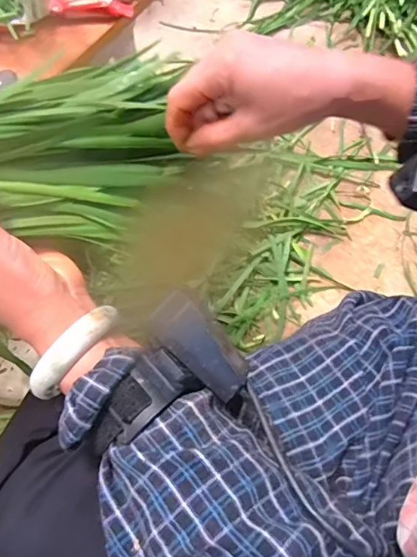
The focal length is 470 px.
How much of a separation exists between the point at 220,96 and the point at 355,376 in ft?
0.712

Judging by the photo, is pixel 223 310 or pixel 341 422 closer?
pixel 341 422

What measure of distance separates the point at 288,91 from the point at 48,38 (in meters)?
0.401

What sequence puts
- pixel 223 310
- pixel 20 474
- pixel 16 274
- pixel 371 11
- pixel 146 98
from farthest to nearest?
pixel 371 11, pixel 223 310, pixel 146 98, pixel 20 474, pixel 16 274

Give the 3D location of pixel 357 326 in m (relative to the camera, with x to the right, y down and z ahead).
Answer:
(0.117, 0.037, 0.375)

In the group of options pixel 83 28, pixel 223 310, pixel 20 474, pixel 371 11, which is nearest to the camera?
pixel 20 474

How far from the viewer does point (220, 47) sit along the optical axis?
0.944 ft

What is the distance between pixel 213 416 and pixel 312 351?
0.388 ft

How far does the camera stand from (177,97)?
1.002ft

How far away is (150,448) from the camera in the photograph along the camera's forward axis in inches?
10.12

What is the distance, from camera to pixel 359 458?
324 millimetres

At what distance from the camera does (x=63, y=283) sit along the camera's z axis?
0.296m

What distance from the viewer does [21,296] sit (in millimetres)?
273

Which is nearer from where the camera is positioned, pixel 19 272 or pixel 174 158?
pixel 19 272

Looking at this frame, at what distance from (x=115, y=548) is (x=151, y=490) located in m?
0.041

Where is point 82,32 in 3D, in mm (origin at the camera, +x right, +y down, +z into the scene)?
(-156, -305, 558)

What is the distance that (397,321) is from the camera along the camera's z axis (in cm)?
37.7

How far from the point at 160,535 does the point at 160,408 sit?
0.198ft

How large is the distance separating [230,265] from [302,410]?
18.10 inches

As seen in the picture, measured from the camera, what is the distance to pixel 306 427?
12.94 inches

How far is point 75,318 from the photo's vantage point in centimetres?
28.7

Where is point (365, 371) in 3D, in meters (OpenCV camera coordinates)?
(0.113, 0.067, 0.348)

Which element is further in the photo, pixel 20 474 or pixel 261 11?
pixel 261 11
